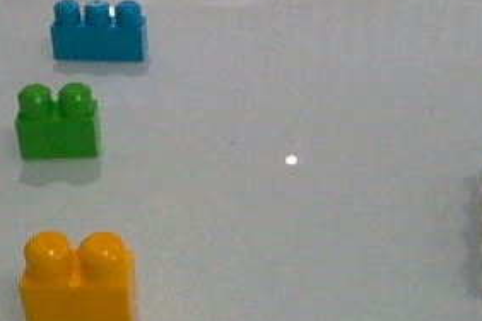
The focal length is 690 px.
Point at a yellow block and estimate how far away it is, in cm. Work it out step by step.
Location: (76, 291)
Endpoints: (21, 280), (134, 283)
Size in the image = sqrt((134 - 21)^2 + (283 - 280)^2) = 113 px
Actual size ≈ 6.5 cm
Distance from the camera = focal length * actual size / size in the image = 690 * 6.5 / 113 = 39.7 cm
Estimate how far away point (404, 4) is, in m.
0.84
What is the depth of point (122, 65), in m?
0.72
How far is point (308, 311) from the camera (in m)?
0.42
